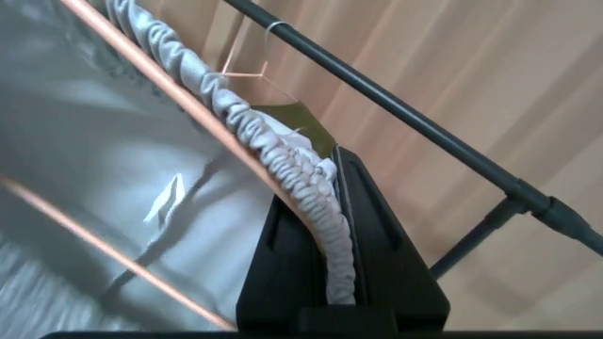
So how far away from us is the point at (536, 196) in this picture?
32.3 centimetres.
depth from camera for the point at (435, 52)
53.8 centimetres.
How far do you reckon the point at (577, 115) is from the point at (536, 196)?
33.1 centimetres.
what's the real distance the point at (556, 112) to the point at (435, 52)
23.7 centimetres.
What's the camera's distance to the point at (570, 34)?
47.5 centimetres.
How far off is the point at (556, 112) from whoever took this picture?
53.3 centimetres.
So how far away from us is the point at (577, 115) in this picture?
52.7 centimetres.
